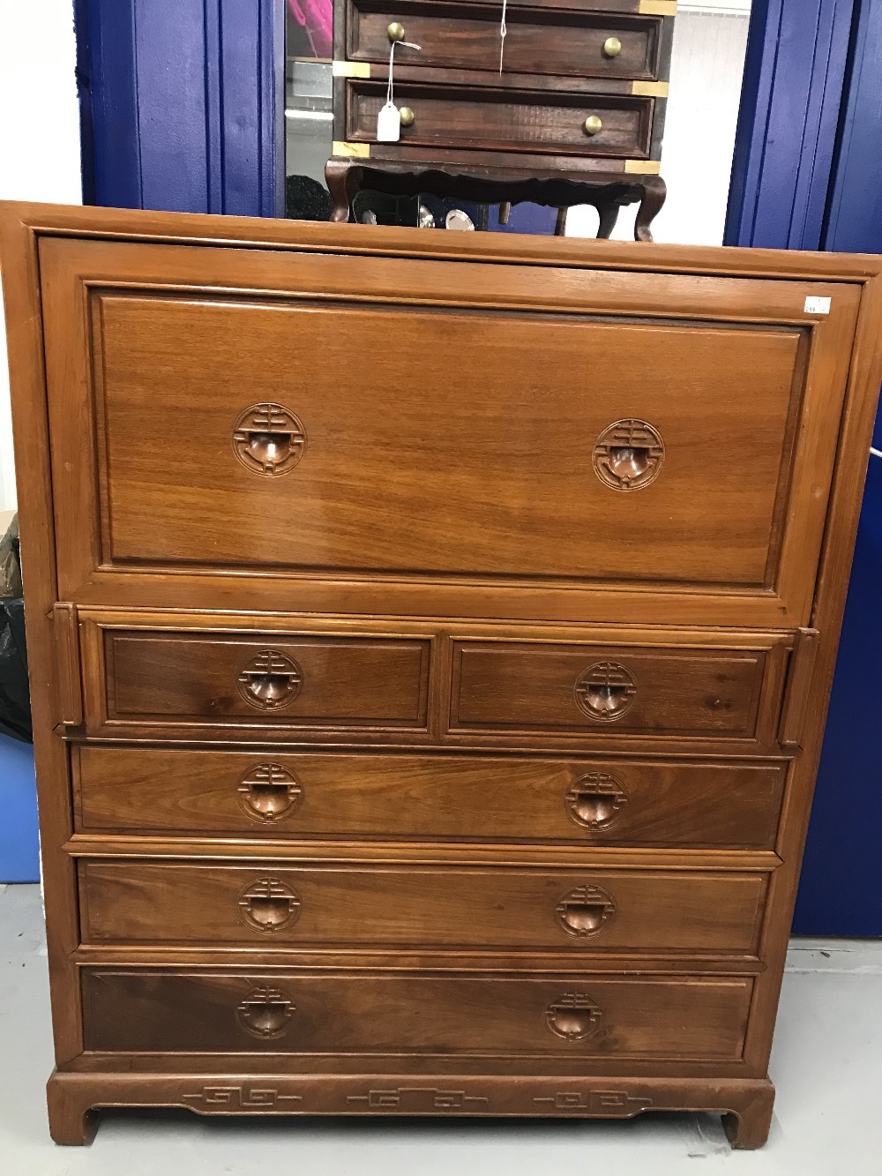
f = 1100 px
Input: Tell me if the circular carved medallion located at (268, 438) would slide into a 0.1 metres opening without touching the sides.
Output: Yes.
Input: Let me know the length of the wooden moulding trim located at (401, 1091). Give it in meters. Reply in plain English.
Output: Probably 0.91 metres.
Input: Length of the small drawer located at (426, 797) (longest side) (meters)? Reply in plain English.
Output: About 0.83 metres.
Input: How far from the camera would you say the circular carved medallion located at (268, 438) is (meters)? Reply in plain English.
Output: Looks like 1.20 metres.
Input: Which is greater in size, the paper tag with string located at (388, 106) or the recessed drawer panel located at (446, 448)? Reply in plain English.
Output: The recessed drawer panel, by longest dimension.
